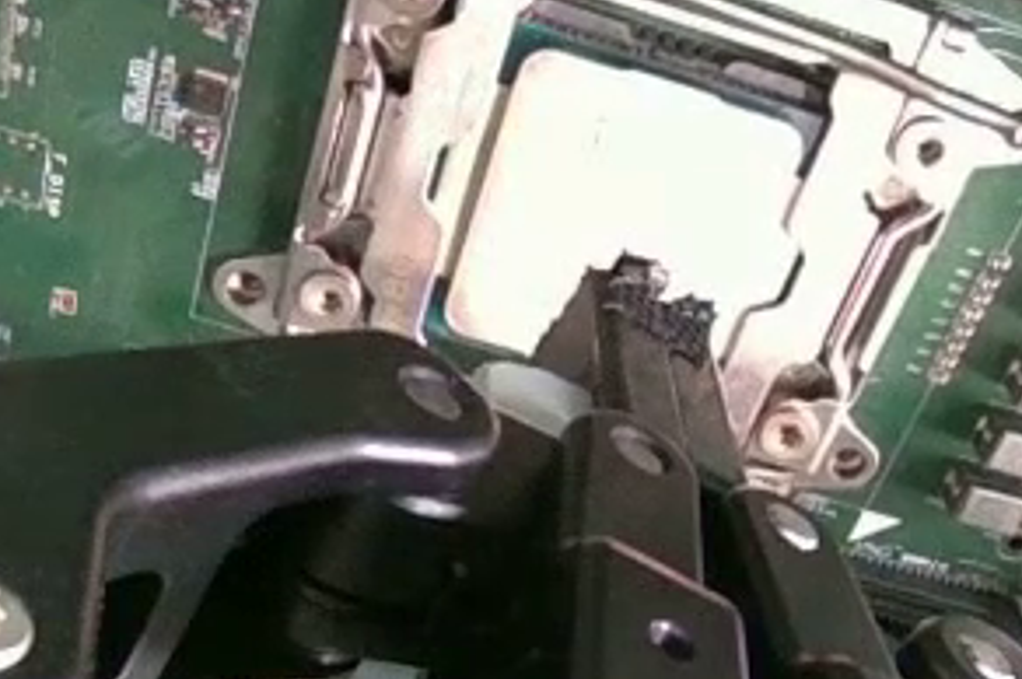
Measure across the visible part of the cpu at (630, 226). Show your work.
Real span ≈ 4.4 cm
Opposite edges: (482, 181), (790, 276)
Span in pixels = sqrt((790 - 482)^2 + (276 - 181)^2) = 322 px
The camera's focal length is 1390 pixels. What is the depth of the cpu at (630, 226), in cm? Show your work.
Distance from the camera = focal length * real span / span in pixels = 1390 * 4.4 / 322 = 19.0 cm
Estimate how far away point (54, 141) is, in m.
0.191
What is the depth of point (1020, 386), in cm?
19.9
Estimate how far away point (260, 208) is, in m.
0.195
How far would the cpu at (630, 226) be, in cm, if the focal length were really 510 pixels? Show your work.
Distance from the camera = focal length * real span / span in pixels = 510 * 4.4 / 322 = 7.0 cm
